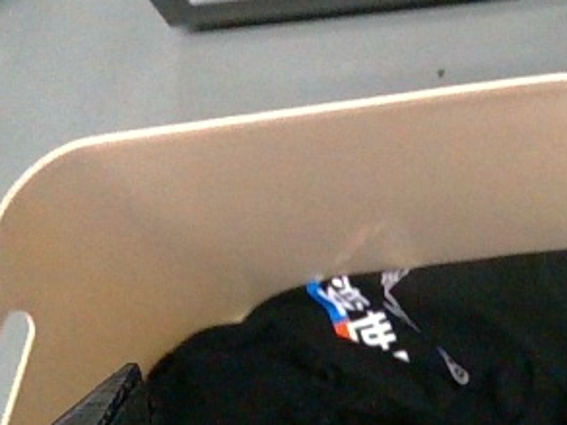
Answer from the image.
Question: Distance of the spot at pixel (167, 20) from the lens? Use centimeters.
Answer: It's about 79.3 cm away.

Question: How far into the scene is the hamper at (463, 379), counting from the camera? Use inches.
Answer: Approximately 18.4 in.

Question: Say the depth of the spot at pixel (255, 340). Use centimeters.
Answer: The depth is 53.2 cm.

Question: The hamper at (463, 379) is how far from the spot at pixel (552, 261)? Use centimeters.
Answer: That's roughly 9.1 cm.

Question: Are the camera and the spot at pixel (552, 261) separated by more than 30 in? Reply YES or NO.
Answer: NO

